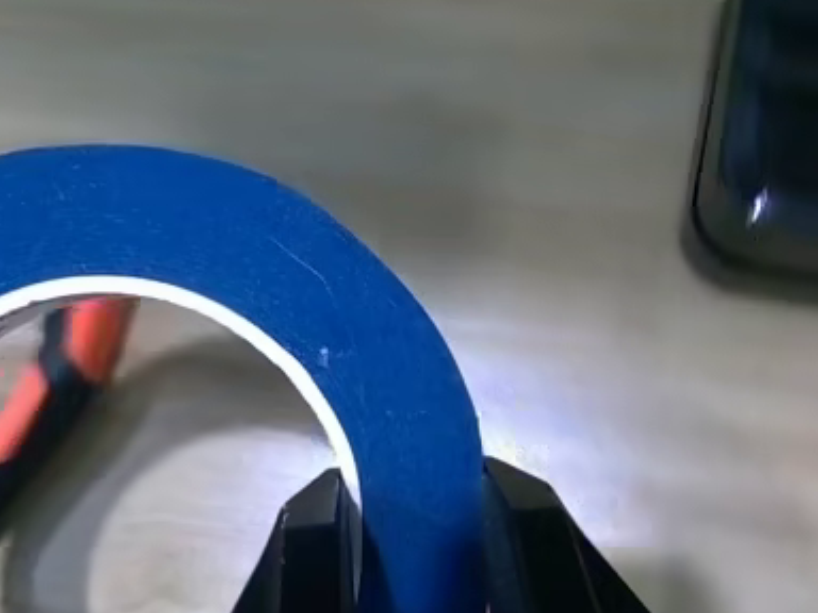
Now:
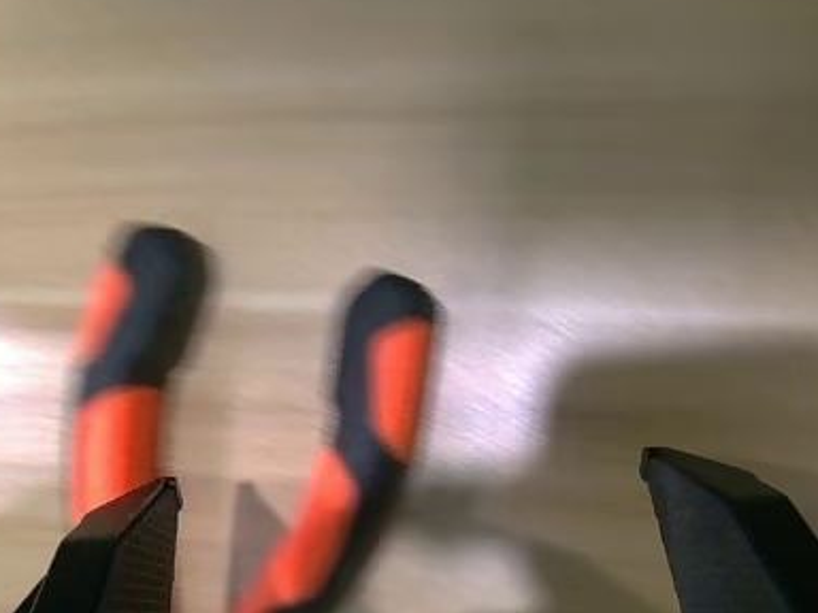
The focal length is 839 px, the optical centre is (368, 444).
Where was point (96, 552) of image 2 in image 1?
on the gripper
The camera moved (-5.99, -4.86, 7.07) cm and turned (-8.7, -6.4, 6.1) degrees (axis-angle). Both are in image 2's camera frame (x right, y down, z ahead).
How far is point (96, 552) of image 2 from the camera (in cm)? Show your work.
Match in image 1: it moves with the camera, so can't triangulate
Estimated depth ≈ 9.9 cm
